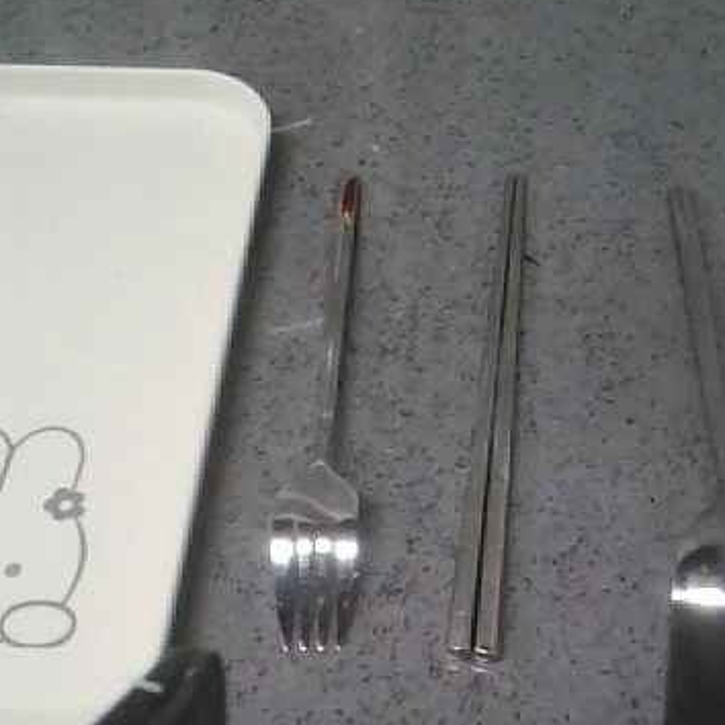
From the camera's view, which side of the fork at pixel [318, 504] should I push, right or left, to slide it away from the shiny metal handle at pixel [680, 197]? right
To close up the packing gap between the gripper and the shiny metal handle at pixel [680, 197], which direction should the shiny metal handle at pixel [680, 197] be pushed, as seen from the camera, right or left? left
